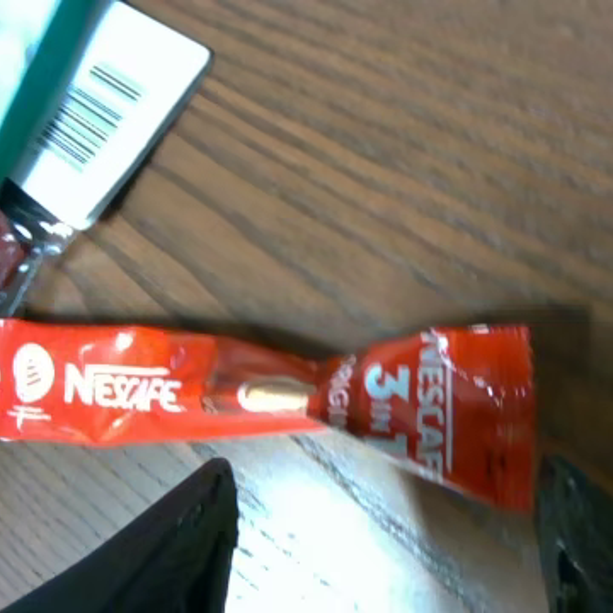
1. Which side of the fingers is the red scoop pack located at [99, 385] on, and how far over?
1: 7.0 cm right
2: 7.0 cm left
2
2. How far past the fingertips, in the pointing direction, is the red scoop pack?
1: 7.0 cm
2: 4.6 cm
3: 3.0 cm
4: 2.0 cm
2
